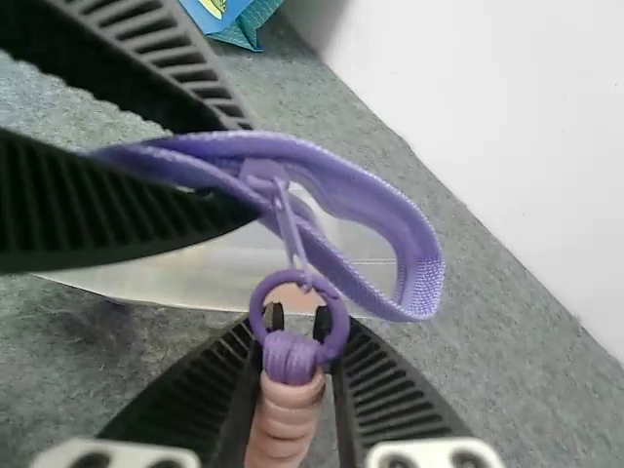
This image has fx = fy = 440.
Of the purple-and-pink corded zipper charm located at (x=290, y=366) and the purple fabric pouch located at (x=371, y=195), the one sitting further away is the purple fabric pouch.
